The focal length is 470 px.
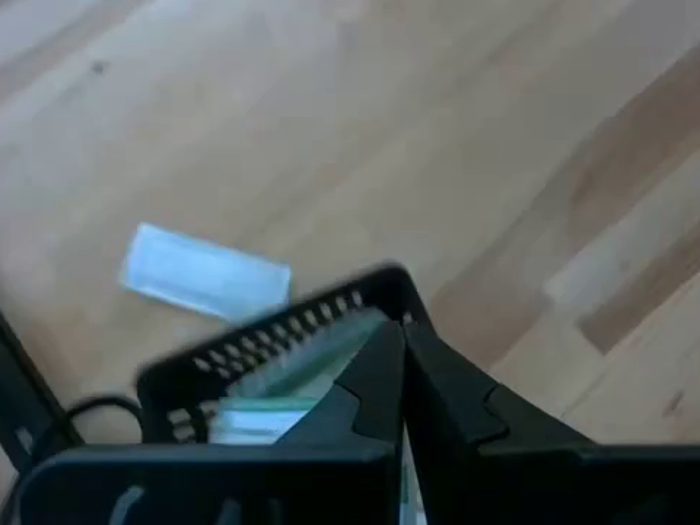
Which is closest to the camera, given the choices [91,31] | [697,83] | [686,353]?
[686,353]

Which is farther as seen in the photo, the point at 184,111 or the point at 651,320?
the point at 184,111

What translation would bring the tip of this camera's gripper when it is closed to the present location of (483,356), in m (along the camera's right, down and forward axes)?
(0.054, 0.027, 0.125)

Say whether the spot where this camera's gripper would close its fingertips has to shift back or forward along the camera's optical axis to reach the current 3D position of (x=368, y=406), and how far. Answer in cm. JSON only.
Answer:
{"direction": "back", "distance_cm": 4.3}

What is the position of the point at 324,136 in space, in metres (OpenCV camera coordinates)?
(-0.014, -0.070, 0.263)

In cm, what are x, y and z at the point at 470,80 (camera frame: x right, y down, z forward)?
(6.8, -10.3, 26.5)

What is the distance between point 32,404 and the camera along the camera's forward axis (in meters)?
0.228

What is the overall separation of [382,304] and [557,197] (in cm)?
12.0

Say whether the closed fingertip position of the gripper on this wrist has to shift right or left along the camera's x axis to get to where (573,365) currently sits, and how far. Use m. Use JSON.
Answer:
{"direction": "right", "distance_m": 0.098}

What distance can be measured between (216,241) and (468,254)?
13.3cm

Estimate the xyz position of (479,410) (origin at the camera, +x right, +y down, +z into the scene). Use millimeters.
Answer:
(18, 21, 66)

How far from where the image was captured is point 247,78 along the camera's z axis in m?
0.273

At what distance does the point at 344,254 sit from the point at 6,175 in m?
0.196

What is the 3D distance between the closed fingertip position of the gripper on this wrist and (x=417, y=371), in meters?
0.025

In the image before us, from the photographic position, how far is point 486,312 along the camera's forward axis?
23.8 cm

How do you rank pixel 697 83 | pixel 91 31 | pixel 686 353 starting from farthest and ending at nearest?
1. pixel 91 31
2. pixel 697 83
3. pixel 686 353

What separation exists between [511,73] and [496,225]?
90 mm

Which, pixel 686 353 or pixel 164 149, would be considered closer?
pixel 686 353

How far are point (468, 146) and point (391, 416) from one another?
21.9 centimetres

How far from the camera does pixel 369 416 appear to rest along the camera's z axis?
6.3 centimetres

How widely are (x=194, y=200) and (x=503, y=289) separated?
0.561ft

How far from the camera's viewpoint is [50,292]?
0.828 feet

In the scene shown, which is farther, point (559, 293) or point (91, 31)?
point (91, 31)

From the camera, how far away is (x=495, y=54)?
26.8 cm

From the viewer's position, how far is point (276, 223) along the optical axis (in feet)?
0.832

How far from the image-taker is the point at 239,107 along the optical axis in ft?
0.883

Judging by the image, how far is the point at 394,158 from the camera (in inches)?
10.15
